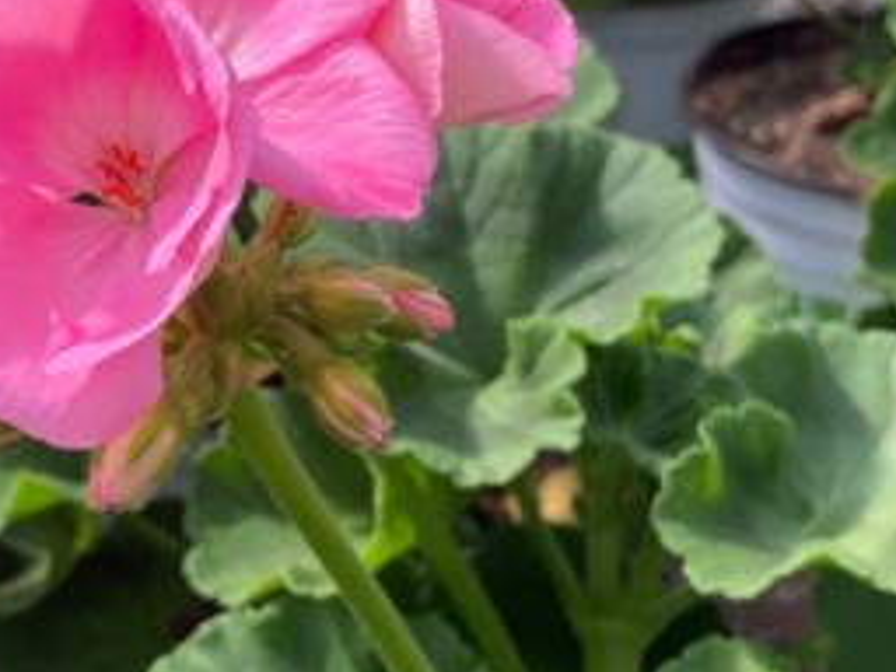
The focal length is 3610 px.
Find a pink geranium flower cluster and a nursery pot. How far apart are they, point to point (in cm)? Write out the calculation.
Pink geranium flower cluster: at (89, 92), depth ≈ 42.4 cm
Nursery pot: at (782, 152), depth ≈ 93.1 cm
Gap across the image ≈ 15.4 cm
Depth gap = 93.1 − 42.4 = 50.7 cm
Total distance = √(gap across the image² + depth gap²) = √(15.4² + 50.7²) = 53.0 cm
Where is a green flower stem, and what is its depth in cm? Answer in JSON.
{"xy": [358, 586], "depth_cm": 48.5}
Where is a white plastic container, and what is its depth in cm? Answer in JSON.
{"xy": [666, 50], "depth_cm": 102.9}
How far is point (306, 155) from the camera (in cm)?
42.6
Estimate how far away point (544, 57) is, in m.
0.449
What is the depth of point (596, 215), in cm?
64.9
